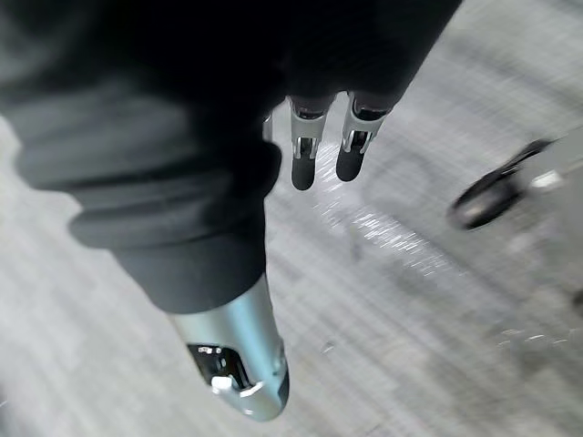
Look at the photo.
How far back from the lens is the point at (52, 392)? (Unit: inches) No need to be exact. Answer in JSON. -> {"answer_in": 39}
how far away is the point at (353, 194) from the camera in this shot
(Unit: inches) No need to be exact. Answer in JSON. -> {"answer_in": 24}
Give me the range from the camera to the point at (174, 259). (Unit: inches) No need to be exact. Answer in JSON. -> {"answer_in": 2}
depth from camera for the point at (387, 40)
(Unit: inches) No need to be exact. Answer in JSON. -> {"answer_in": 2}
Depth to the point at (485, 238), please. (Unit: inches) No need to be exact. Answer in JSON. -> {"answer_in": 21}
